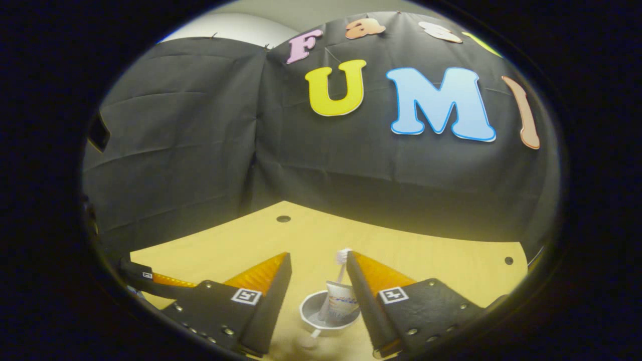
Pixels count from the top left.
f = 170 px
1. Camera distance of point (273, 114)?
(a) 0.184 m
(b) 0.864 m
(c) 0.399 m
b
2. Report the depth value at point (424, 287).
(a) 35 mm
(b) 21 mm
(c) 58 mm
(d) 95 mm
c
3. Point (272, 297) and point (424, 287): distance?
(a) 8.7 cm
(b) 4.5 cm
a
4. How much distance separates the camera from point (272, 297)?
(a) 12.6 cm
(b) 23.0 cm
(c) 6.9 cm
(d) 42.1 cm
c
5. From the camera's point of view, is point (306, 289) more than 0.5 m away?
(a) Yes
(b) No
b
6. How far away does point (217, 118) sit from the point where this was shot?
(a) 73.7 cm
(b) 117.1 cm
a
